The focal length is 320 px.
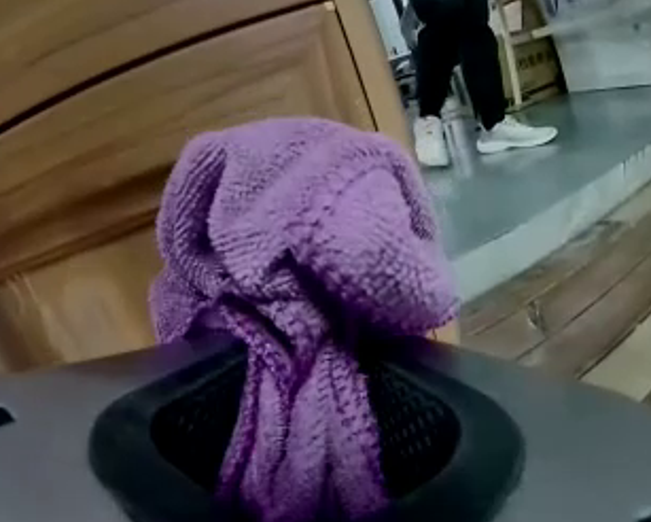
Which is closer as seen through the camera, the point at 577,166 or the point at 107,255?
the point at 107,255

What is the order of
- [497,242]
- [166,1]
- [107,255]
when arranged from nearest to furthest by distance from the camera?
[166,1]
[107,255]
[497,242]

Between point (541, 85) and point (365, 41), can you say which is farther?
point (541, 85)

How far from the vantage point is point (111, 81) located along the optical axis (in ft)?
0.264

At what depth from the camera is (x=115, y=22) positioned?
0.073 metres

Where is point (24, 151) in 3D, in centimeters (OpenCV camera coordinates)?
(-10.8, -3.1, 8.3)

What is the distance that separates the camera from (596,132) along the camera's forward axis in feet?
2.821

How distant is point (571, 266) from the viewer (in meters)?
0.578

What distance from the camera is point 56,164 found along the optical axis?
0.288ft

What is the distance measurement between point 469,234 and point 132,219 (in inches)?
26.46

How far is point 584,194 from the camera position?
0.623 m

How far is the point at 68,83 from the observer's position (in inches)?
3.08

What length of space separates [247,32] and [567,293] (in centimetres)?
66.5

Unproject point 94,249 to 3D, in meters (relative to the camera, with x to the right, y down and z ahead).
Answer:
(-0.085, 0.000, 0.105)

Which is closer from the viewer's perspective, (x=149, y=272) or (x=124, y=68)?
(x=124, y=68)

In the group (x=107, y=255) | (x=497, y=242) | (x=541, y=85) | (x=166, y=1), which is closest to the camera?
(x=166, y=1)

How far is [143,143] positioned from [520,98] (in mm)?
2199

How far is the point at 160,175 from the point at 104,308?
6.0 cm

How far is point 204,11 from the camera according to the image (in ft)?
0.255

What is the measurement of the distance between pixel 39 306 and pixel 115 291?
39mm

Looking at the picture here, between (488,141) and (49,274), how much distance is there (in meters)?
1.324

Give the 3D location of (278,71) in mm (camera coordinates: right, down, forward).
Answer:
(-15, -60, 89)

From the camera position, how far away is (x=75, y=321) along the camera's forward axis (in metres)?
0.115
